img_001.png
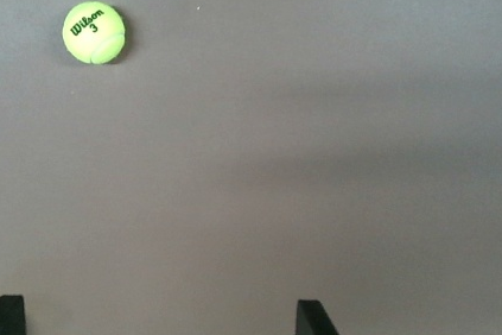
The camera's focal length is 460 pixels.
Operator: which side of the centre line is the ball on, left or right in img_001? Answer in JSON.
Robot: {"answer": "left"}
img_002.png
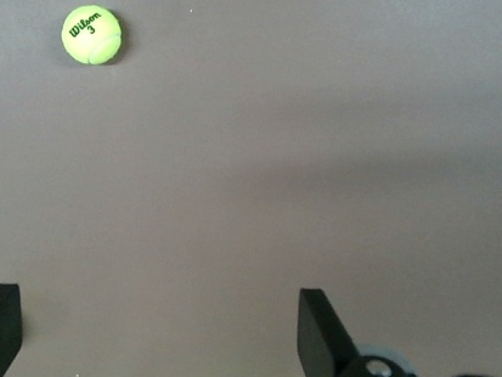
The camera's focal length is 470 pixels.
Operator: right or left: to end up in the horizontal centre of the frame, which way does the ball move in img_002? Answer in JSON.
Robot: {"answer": "right"}
